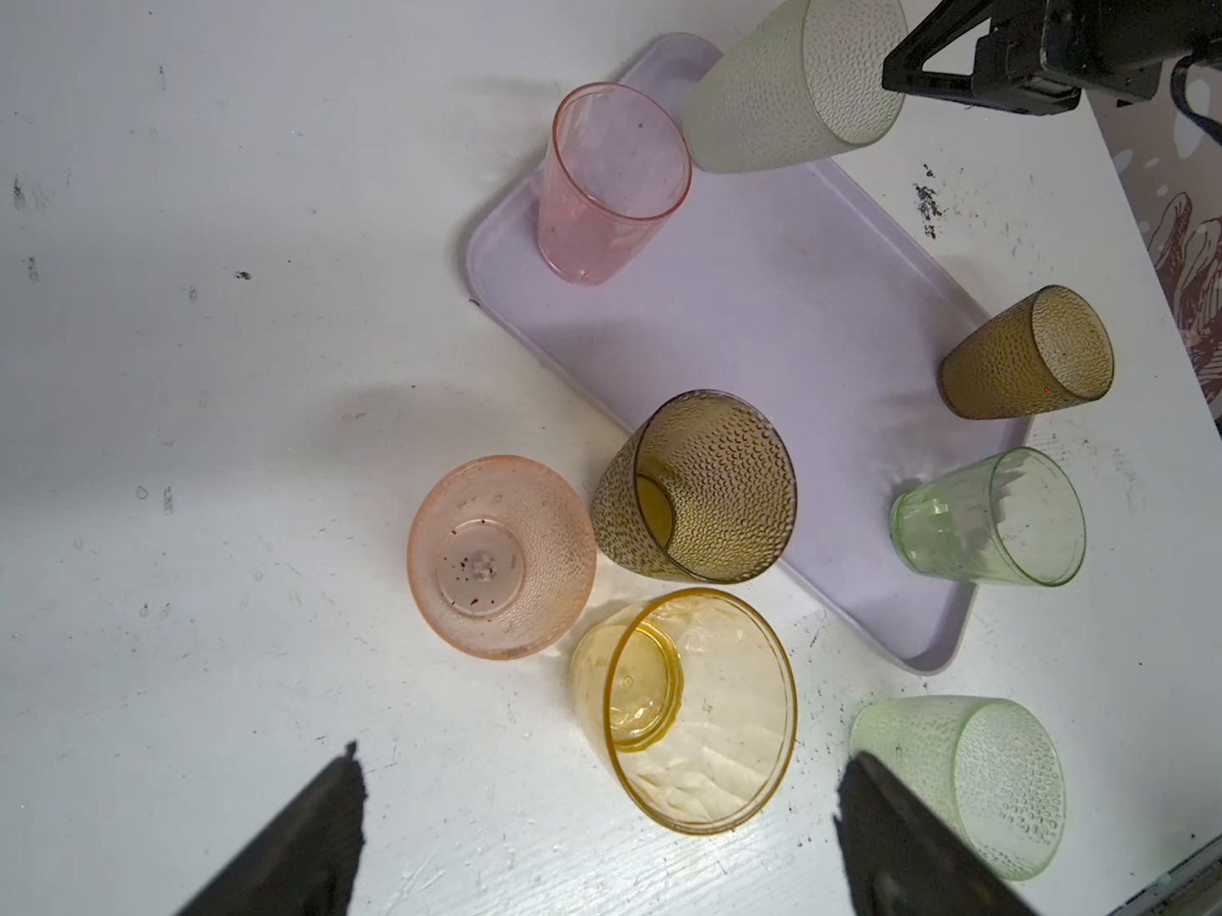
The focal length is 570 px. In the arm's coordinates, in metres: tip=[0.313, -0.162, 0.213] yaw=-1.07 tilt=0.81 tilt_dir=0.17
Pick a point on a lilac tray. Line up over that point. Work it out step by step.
Lilac tray: at (785, 302)
Where the gripper would land: (460, 688)
Gap right in the picture ≈ 0.205 m
Gap up in the picture ≈ 0.230 m
Picture right, in the arm's axes = (cos(yaw), sin(yaw)) = (cos(-1.07), sin(-1.07)) = (0.480, -0.877)
Picture up, in the arm's axes = (-sin(yaw), cos(yaw)) = (0.877, 0.480)
Move = gap right × picture right + gap up × picture up = 0.205 × (0.480, -0.877) + 0.230 × (0.877, 0.480) = (0.300, -0.069) m
Target = tip + move = (0.313, -0.162) + (0.300, -0.069) = (0.613, -0.231) m
Distance to move = √(0.300² + (-0.069)²) = 0.308 m
Lined up already (within 0.02 m)? 0.308 ≥ 0.02, so no
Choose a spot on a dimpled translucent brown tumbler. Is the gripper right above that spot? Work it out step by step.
Dimpled translucent brown tumbler: at (1033, 361)
Where the gripper would land: (460, 688)
Gap right in the picture ≈ 0.323 m
Gap up in the picture ≈ 0.172 m
Picture right, in the arm's axes = (cos(yaw), sin(yaw)) = (cos(-1.07), sin(-1.07)) = (0.480, -0.877)
Picture up, in the arm's axes = (-sin(yaw), cos(yaw)) = (0.877, 0.480)
Move = gap right × picture right + gap up × picture up = 0.323 × (0.480, -0.877) + 0.172 × (0.877, 0.480) = (0.306, -0.201) m
Target = tip + move = (0.313, -0.162) + (0.306, -0.201) = (0.619, -0.363) m
Distance to move = √(0.306² + (-0.201)²) = 0.366 m
Lined up (within 0.02 m)? 0.366 ≥ 0.02, so no
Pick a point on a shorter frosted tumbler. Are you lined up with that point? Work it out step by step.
Shorter frosted tumbler: at (971, 751)
Where the gripper would land: (460, 688)
Gap right in the picture ≈ 0.232 m
Gap up in the picture ≈ -0.028 m
Picture right, in the arm's axes = (cos(yaw), sin(yaw)) = (cos(-1.07), sin(-1.07)) = (0.480, -0.877)
Picture up, in the arm's axes = (-sin(yaw), cos(yaw)) = (0.877, 0.480)
Move = gap right × picture right + gap up × picture up = 0.232 × (0.480, -0.877) + (-0.028) × (0.877, 0.480) = (0.087, -0.217) m
Target = tip + move = (0.313, -0.162) + (0.087, -0.217) = (0.400, -0.379) m
Distance to move = √(0.087² + (-0.217)²) = 0.234 m
Lined up (within 0.02 m)? 0.234 ≥ 0.02, so no
